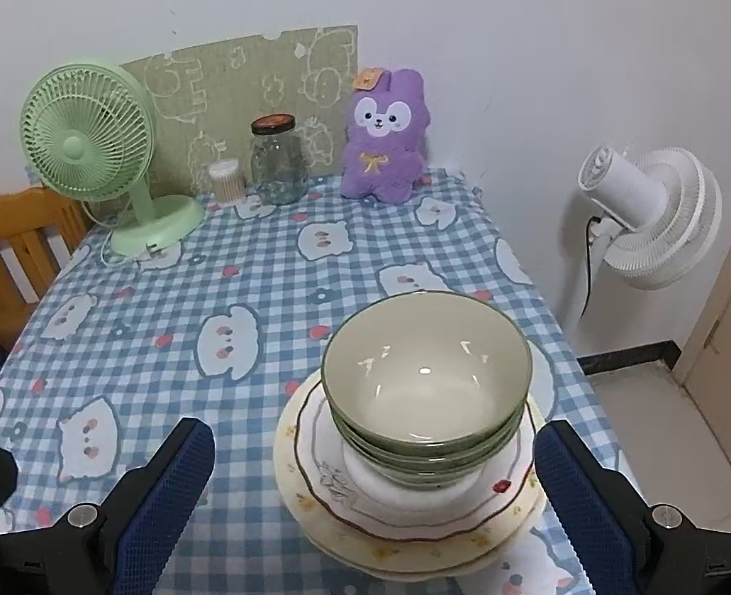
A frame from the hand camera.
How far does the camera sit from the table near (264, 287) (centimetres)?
about 54.0 cm
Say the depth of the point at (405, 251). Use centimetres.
about 58.2 cm
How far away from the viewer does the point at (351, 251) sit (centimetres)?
about 58.8 cm
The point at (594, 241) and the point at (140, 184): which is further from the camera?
the point at (594, 241)
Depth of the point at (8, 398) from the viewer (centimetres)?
about 39.9 cm
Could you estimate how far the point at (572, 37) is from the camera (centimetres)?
about 64.2 cm
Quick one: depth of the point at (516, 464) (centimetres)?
about 28.2 cm
